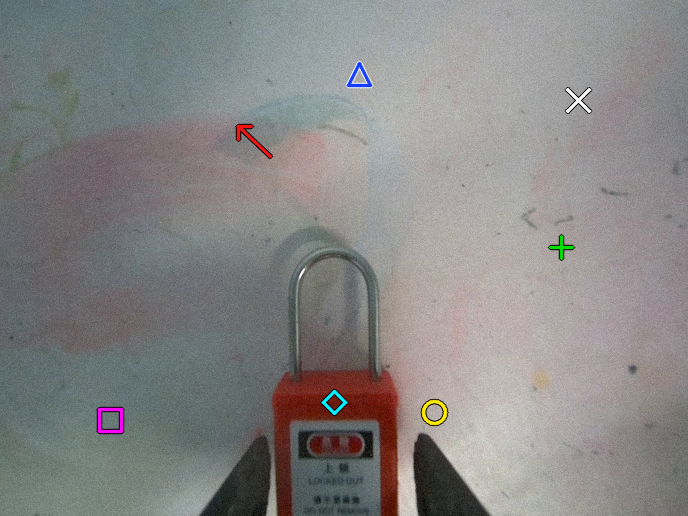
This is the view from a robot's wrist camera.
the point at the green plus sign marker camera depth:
10.6 centimetres
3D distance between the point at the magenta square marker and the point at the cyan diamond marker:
9.3 centimetres
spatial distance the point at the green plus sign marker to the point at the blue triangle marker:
9.4 centimetres
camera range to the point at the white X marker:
10.8 centimetres
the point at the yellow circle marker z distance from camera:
10.4 centimetres
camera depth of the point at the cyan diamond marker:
8.5 centimetres
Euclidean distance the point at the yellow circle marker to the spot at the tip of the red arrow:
12.3 centimetres
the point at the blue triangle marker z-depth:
11.1 centimetres
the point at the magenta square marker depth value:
10.6 centimetres
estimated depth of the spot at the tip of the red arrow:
11.1 centimetres
